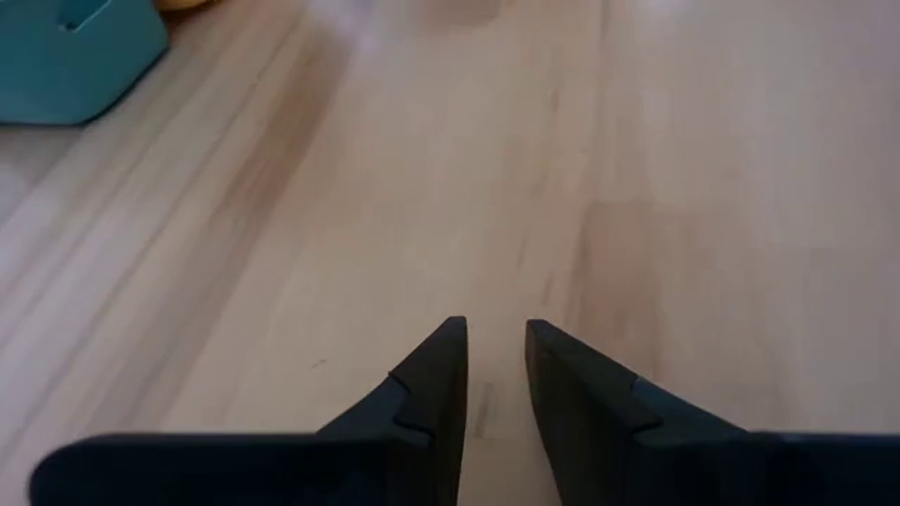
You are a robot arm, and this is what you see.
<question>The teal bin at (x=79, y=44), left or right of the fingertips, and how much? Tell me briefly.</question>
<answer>Close to 19.7 cm left.</answer>
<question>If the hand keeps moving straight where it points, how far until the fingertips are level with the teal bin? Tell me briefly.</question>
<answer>Roughly 15.1 cm ahead of the tips.</answer>
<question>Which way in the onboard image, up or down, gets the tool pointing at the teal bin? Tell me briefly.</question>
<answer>Up, toward the teal bin.</answer>
